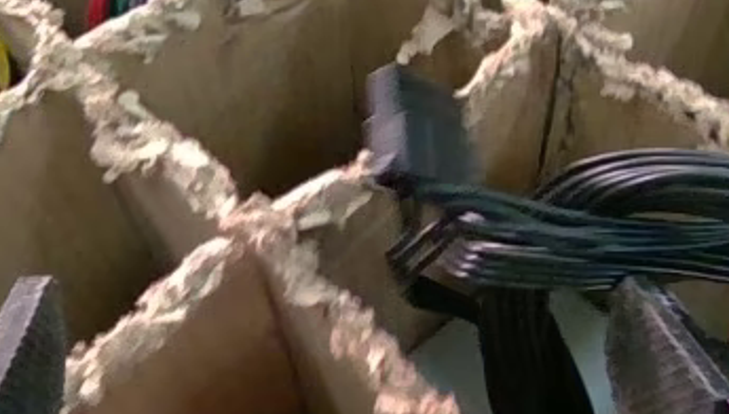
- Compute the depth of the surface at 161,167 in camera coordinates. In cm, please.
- 21.5 centimeters
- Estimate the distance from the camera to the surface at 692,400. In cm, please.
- 12.4 centimeters
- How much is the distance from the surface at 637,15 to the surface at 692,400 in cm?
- 14.9 centimeters
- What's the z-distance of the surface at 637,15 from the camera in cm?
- 25.0 centimeters
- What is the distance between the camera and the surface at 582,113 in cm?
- 24.5 centimeters
